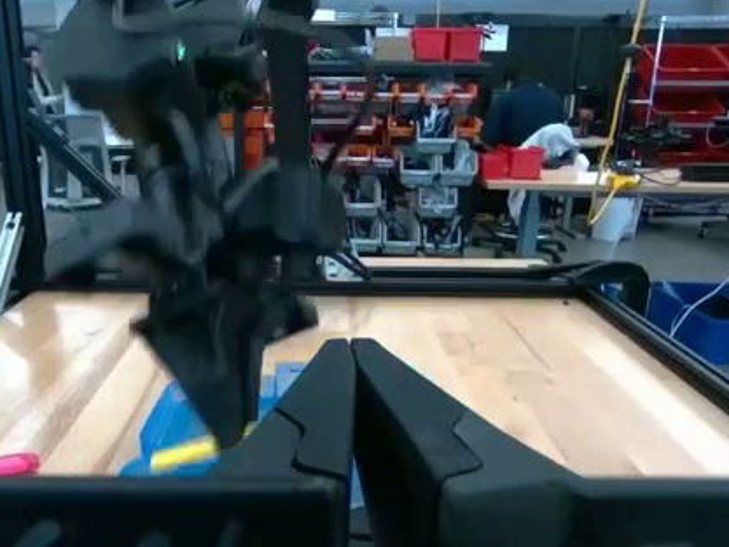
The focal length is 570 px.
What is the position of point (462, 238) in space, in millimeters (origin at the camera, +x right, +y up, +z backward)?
(371, 137, -2266)

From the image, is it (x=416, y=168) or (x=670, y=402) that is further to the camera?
(x=416, y=168)

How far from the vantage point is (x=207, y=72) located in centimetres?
32.2

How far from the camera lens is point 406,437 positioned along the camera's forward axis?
0.069 meters

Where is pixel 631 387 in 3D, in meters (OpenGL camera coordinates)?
(0.235, -0.101, -0.538)

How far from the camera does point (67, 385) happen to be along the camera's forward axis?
1.574 feet

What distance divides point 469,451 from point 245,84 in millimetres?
328

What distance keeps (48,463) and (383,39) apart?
2020 mm

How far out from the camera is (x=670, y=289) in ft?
8.667

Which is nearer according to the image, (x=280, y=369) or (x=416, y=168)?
(x=280, y=369)

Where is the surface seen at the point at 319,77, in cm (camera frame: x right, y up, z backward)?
(-17.6, 74.5, -213.6)

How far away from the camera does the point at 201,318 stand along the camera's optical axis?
271mm

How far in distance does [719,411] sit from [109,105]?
0.518 meters

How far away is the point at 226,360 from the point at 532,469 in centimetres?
22.6

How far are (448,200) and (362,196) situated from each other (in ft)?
1.103

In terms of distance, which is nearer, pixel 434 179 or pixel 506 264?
pixel 506 264

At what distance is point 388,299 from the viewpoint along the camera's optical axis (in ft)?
2.392

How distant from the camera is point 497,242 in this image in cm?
248.2

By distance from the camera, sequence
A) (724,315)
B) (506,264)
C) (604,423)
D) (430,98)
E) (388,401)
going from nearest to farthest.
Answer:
(388,401) → (604,423) → (506,264) → (430,98) → (724,315)

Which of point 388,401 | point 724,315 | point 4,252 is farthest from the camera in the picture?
point 724,315

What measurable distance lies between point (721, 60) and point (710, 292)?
1.827 meters

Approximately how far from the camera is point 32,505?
33mm

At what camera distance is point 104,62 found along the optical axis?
9.62 inches
